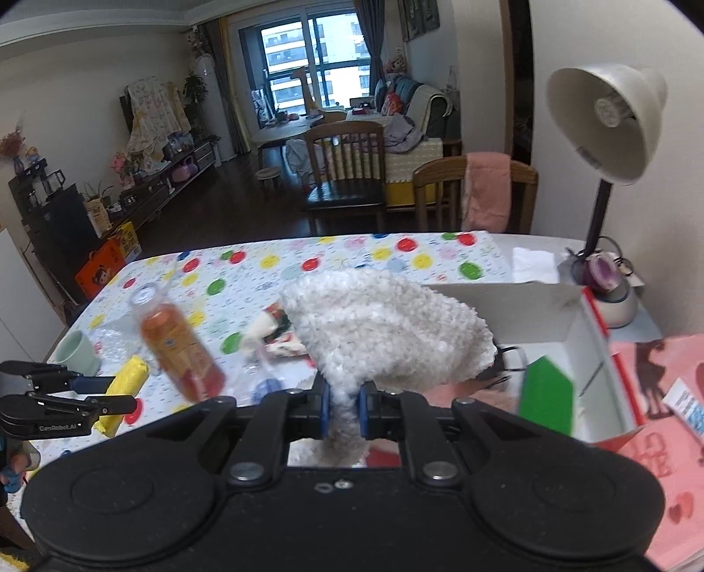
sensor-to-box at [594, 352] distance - 30.1cm
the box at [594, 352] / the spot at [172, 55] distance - 506.9cm
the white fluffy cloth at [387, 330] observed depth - 14.3cm
